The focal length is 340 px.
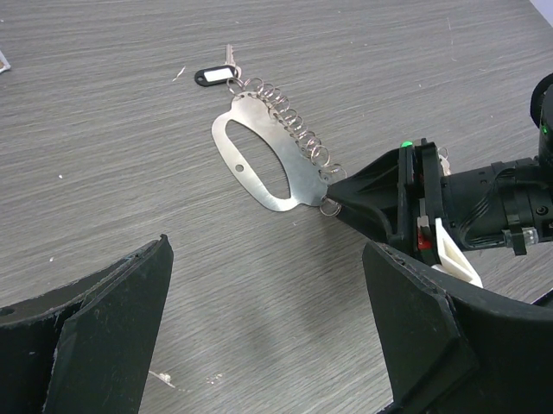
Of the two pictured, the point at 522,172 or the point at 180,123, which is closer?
the point at 522,172

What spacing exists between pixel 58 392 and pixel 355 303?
0.893ft

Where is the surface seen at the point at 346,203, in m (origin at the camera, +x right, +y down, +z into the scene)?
(0.060, -0.004, 0.291)

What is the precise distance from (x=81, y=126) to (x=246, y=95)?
165 mm

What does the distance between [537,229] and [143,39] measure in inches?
15.70

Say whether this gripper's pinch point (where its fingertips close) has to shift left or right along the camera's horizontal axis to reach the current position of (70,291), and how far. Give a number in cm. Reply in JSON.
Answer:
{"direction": "left", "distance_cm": 5.0}

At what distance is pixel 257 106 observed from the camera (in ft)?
1.202

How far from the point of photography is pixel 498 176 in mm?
217

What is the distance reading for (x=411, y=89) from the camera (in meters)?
0.444

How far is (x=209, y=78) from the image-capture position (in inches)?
14.33

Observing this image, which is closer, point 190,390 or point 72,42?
point 190,390

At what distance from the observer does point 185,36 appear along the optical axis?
0.383 m

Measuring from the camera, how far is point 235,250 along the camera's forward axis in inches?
11.86

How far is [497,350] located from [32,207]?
0.321 metres

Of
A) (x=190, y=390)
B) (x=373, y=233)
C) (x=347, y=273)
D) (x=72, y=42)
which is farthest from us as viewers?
(x=72, y=42)

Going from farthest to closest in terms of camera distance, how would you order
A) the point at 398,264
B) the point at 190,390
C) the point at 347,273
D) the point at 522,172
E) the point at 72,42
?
the point at 72,42
the point at 347,273
the point at 190,390
the point at 522,172
the point at 398,264

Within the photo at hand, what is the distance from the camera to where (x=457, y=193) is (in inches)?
8.89

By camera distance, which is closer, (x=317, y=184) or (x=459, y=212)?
(x=459, y=212)

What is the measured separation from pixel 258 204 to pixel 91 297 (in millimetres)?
244

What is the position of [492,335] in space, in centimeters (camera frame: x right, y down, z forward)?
(4.2, 2.5, 6.6)

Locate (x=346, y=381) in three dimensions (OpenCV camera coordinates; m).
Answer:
(0.058, 0.144, 0.281)

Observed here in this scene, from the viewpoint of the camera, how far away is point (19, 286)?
0.251 meters

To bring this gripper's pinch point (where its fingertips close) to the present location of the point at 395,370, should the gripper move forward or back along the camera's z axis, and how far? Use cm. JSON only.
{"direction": "back", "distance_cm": 3.5}

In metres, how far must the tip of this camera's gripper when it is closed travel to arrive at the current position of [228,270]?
0.153

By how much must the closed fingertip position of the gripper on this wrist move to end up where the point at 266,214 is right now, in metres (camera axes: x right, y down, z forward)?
(-0.007, -0.013, 0.173)

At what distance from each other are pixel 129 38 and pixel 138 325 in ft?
1.167

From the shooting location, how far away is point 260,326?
0.923 feet
